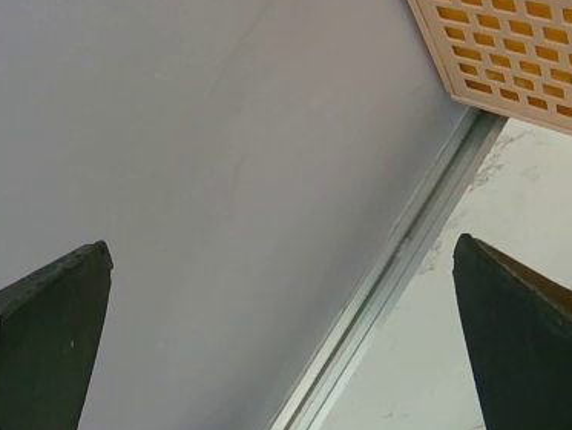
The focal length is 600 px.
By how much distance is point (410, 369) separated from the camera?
1.347ft

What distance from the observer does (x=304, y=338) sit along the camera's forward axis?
47.0cm

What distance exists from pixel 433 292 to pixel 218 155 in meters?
0.190

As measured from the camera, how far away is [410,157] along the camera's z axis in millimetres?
475

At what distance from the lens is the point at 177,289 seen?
13.63 inches

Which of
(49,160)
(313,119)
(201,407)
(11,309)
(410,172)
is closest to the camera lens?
(11,309)

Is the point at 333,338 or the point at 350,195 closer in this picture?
the point at 350,195

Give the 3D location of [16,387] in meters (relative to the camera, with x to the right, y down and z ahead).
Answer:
(-0.044, 0.028, 0.099)

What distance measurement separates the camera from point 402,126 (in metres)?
0.449

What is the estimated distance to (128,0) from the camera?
0.249m

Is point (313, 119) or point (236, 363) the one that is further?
point (236, 363)

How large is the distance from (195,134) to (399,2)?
173 mm

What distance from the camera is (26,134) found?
0.795 ft

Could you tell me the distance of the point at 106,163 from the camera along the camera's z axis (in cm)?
27.6

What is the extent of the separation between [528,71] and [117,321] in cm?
29.4

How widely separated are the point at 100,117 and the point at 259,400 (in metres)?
0.276

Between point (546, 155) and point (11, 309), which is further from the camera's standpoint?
point (546, 155)

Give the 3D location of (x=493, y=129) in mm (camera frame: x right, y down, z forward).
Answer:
(160, -66, 462)

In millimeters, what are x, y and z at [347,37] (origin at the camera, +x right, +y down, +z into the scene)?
(37, -108, 362)

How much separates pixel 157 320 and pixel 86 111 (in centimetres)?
13.6

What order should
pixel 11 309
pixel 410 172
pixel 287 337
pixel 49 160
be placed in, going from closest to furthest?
pixel 11 309, pixel 49 160, pixel 287 337, pixel 410 172

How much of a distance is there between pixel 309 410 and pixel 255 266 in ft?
0.431

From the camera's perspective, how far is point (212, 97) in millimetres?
306
